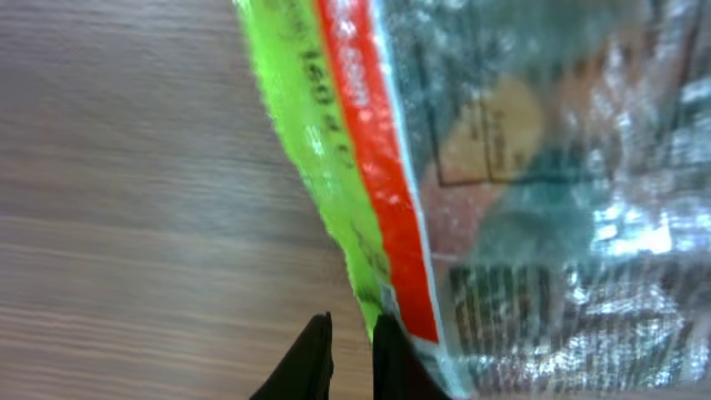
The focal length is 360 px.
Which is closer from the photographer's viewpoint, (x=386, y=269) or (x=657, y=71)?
(x=657, y=71)

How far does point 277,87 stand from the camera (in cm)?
7.8

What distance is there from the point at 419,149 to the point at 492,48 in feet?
0.08

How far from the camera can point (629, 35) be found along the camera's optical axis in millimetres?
65

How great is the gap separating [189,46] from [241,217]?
0.146 ft

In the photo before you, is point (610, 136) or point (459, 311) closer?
point (610, 136)

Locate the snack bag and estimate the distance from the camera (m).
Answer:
(501, 167), 0.079 m

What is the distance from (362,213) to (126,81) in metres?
0.06

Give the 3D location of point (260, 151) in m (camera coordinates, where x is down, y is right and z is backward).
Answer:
(-0.012, -0.023, -0.089)

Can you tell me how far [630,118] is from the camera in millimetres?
72

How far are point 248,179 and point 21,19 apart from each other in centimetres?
6.0

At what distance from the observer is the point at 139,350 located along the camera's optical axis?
0.470ft

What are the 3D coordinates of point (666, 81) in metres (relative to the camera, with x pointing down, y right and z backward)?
(-0.022, 0.060, -0.068)

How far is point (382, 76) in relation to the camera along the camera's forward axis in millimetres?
72

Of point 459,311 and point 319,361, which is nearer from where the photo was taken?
point 319,361

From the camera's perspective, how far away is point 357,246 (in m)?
0.09

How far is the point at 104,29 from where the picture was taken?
0.08m

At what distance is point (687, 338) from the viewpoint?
0.324 feet
